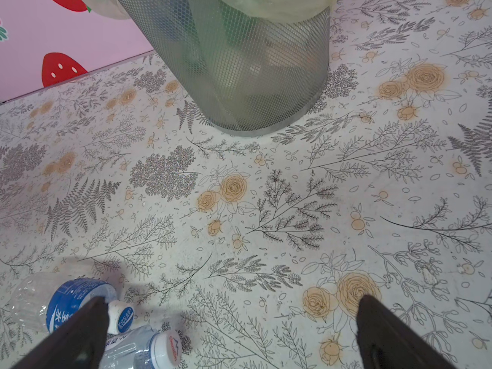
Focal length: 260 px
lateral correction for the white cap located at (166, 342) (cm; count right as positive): -7
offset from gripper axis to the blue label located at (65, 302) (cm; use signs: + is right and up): [-19, -17]
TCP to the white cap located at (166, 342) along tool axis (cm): 9
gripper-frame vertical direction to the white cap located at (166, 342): down
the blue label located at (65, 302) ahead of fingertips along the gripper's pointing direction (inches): 5
